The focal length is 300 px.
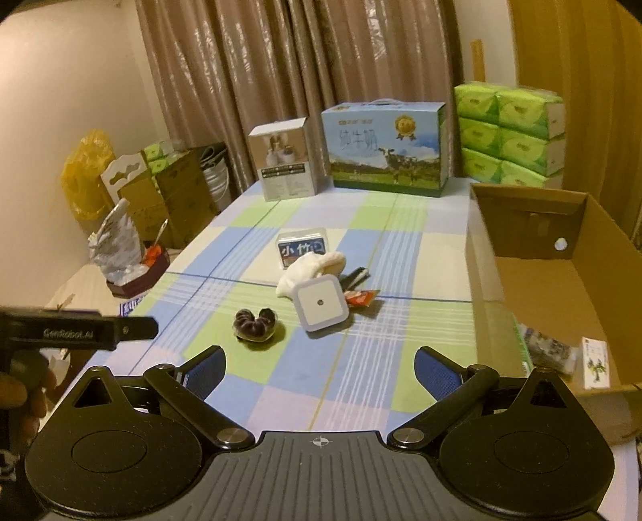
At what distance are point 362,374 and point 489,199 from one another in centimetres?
30.7

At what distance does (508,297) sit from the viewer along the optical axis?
1.221 feet

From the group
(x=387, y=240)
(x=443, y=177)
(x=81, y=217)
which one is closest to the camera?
(x=387, y=240)

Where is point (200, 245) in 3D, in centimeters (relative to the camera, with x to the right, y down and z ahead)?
(-27.0, -7.4, 64.8)

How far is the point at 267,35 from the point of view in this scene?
3.837 feet

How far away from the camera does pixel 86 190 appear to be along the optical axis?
3.909ft

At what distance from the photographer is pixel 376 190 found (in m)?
0.696

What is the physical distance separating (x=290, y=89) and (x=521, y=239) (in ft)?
4.787

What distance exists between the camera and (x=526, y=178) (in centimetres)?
51.8

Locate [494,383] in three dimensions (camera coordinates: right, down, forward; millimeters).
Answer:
(53, 32, 76)

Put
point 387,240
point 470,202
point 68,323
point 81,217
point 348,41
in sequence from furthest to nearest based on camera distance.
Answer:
point 81,217
point 348,41
point 387,240
point 470,202
point 68,323

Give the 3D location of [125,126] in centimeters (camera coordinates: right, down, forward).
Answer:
(-127.5, -99.8, 150.3)

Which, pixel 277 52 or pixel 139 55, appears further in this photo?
pixel 139 55

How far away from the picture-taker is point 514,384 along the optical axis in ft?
0.248

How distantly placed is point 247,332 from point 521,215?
0.435 metres

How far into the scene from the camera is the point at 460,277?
16.82 inches

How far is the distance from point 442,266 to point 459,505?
0.455m

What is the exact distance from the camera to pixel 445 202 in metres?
0.605

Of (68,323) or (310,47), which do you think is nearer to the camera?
(68,323)

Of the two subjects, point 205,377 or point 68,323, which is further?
point 68,323

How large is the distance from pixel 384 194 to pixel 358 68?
1.027 meters

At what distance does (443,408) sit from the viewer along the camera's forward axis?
67 millimetres

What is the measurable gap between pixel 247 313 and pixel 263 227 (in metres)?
0.298
